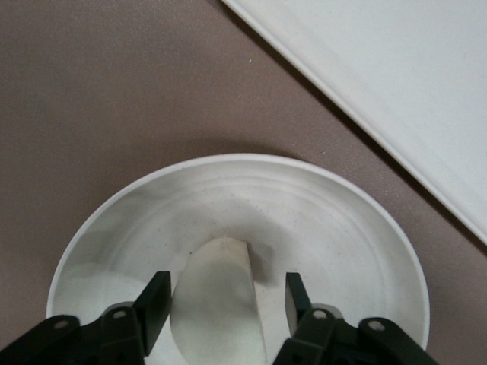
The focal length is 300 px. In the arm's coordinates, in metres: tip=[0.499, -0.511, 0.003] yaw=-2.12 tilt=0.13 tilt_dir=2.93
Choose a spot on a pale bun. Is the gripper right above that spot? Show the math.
Pale bun: pixel (217, 300)
Where the gripper would land: (227, 297)
Error right in the image ≈ -0.003 m
Error up in the image ≈ 0.017 m
Image right, in the arm's axes = (cos(yaw), sin(yaw)) = (cos(-2.12), sin(-2.12)) = (-0.522, -0.853)
Image up, in the arm's axes = (-sin(yaw), cos(yaw)) = (0.853, -0.522)
Move = error right × image right + error up × image up = -0.003 × (-0.522, -0.853) + 0.017 × (0.853, -0.522) = (0.016, -0.006) m
Goal = tip + move = (0.499, -0.511) + (0.016, -0.006) = (0.515, -0.517) m
Length of the move = √(0.016² + (-0.006)²) = 0.017 m
Lined up (within 0.02 m)? 0.017 < 0.02, so yes
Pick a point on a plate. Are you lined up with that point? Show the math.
Plate: pixel (304, 206)
Where the gripper would land: (227, 297)
Error right in the image ≈ 0.042 m
Error up in the image ≈ 0.052 m
Image right, in the arm's axes = (cos(yaw), sin(yaw)) = (cos(-2.12), sin(-2.12)) = (-0.522, -0.853)
Image up, in the arm's axes = (-sin(yaw), cos(yaw)) = (0.853, -0.522)
Move = error right × image right + error up × image up = 0.042 × (-0.522, -0.853) + 0.052 × (0.853, -0.522) = (0.022, -0.063) m
Goal = tip + move = (0.499, -0.511) + (0.022, -0.063) = (0.521, -0.574) m
Length of the move = √(0.022² + (-0.063)²) = 0.067 m
Lined up (within 0.02 m)? 0.067 ≥ 0.02, so no
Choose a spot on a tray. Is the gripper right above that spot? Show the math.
Tray: pixel (396, 84)
Where the gripper would land: (227, 297)
Error right in the image ≈ 0.087 m
Error up in the image ≈ 0.112 m
Image right, in the arm's axes = (cos(yaw), sin(yaw)) = (cos(-2.12), sin(-2.12)) = (-0.522, -0.853)
Image up, in the arm's axes = (-sin(yaw), cos(yaw)) = (0.853, -0.522)
Move = error right × image right + error up × image up = 0.087 × (-0.522, -0.853) + 0.112 × (0.853, -0.522) = (0.050, -0.133) m
Goal = tip + move = (0.499, -0.511) + (0.050, -0.133) = (0.549, -0.644) m
Length of the move = √(0.050² + (-0.133)²) = 0.142 m
Lined up (within 0.02 m)? 0.142 ≥ 0.02, so no
